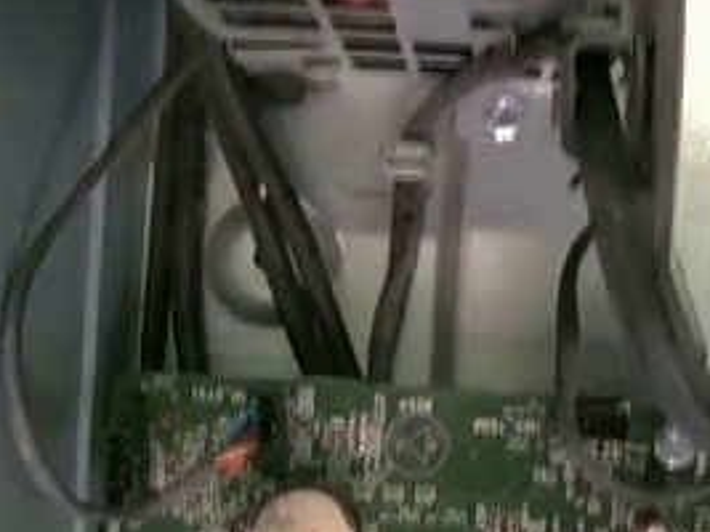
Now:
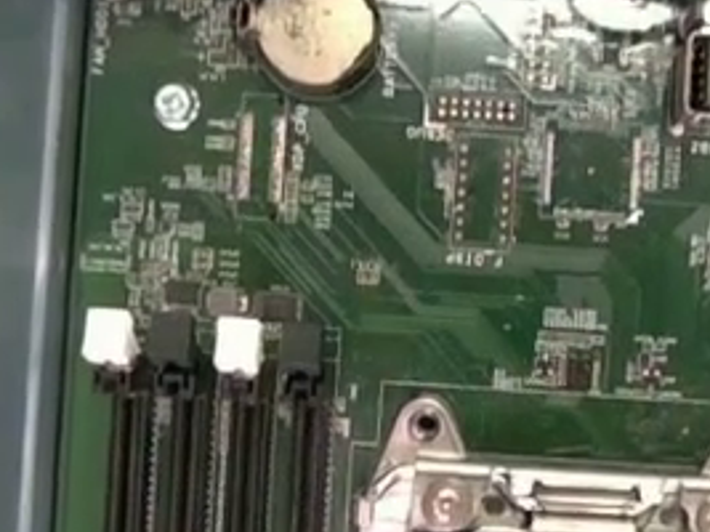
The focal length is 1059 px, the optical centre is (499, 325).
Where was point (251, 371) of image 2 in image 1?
out of view
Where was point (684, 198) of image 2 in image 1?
out of view
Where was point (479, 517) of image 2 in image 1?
out of view
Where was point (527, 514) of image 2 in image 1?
out of view
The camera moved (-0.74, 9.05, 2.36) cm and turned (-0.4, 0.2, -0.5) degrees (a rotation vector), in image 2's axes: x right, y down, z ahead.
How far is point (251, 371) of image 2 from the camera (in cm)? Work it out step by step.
Match in image 1: out of view, so can't triangulate
Depth ~ 16.6 cm
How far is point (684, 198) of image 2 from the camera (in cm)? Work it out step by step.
Match in image 1: out of view, so can't triangulate
Depth ~ 18.5 cm
